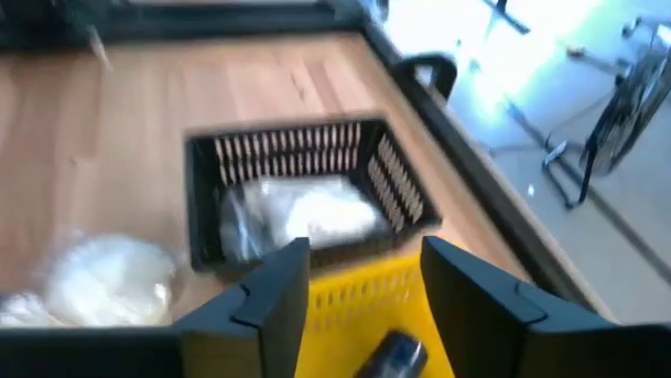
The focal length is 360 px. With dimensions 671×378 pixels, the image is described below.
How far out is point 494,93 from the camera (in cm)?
200.1

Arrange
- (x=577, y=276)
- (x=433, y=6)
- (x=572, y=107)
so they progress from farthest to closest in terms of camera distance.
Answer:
(x=433, y=6), (x=572, y=107), (x=577, y=276)

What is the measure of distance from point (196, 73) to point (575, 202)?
63.64 inches

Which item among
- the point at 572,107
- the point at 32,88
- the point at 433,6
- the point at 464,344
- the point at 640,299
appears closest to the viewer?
the point at 464,344

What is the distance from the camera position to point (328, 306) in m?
0.20

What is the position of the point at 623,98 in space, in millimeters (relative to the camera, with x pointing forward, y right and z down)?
(1320, 1083, -341)

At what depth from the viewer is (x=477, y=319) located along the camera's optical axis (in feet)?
0.24

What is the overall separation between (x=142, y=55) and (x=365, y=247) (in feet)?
1.13

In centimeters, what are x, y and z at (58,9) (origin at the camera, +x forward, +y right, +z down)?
(36.9, -28.9, -18.8)

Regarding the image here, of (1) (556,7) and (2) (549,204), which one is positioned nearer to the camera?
(2) (549,204)

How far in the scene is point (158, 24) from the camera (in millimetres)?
408

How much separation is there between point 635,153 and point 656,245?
1.979ft

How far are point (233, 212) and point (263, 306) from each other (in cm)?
18.8

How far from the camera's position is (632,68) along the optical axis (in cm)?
135.2

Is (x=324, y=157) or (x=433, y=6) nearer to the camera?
(x=324, y=157)

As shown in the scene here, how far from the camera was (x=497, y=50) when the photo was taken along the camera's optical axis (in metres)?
2.33

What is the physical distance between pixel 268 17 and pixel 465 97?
1.71m

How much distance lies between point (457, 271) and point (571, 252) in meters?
1.54

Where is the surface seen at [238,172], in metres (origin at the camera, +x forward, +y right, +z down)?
(0.282, -0.077, -0.013)

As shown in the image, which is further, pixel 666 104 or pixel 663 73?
pixel 666 104

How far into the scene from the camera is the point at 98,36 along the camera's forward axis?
14.72 inches

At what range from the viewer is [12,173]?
274 millimetres

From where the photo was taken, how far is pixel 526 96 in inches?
79.59
